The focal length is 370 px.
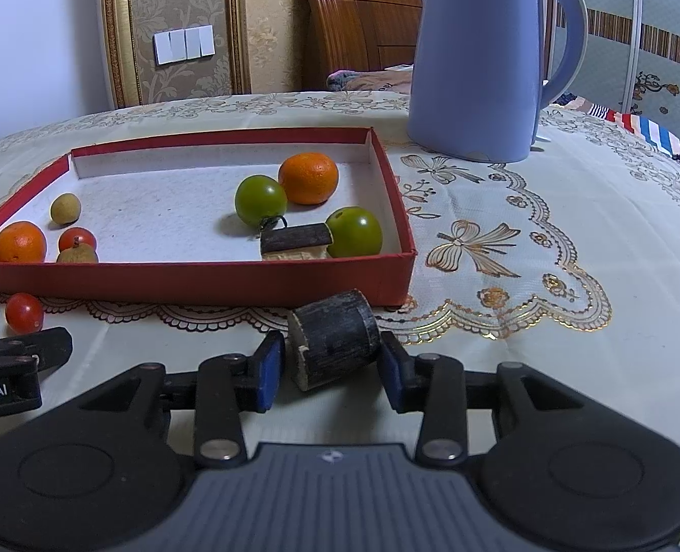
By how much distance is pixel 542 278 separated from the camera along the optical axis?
0.689ft

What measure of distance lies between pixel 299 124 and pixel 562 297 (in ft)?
1.209

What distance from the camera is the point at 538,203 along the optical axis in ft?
0.935

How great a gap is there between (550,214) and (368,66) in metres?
1.139

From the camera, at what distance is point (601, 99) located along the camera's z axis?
2462 millimetres

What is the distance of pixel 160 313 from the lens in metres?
0.188

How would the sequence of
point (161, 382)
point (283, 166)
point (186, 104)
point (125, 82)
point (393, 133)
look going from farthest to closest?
point (125, 82) > point (186, 104) > point (393, 133) > point (283, 166) > point (161, 382)

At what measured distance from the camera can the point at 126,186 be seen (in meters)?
0.309

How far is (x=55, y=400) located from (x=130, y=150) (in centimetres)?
26.5

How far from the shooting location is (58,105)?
0.726 metres

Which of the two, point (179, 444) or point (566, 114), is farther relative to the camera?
point (566, 114)

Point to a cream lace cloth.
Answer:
(545, 232)

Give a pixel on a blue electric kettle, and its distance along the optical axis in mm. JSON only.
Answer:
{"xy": [479, 59], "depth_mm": 307}

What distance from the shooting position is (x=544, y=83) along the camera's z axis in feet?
1.166

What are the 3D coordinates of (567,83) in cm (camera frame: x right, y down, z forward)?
(26.4, -21.4, 33.3)

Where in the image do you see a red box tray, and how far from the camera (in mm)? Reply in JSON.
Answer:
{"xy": [189, 280], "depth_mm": 175}

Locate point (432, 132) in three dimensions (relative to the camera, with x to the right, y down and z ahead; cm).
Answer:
(9.9, -15.0, 37.1)

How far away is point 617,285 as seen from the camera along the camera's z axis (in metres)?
0.203

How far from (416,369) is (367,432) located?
0.052 m

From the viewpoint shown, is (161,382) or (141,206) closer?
(161,382)

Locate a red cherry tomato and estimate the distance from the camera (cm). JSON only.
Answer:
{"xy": [24, 313], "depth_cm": 15.8}
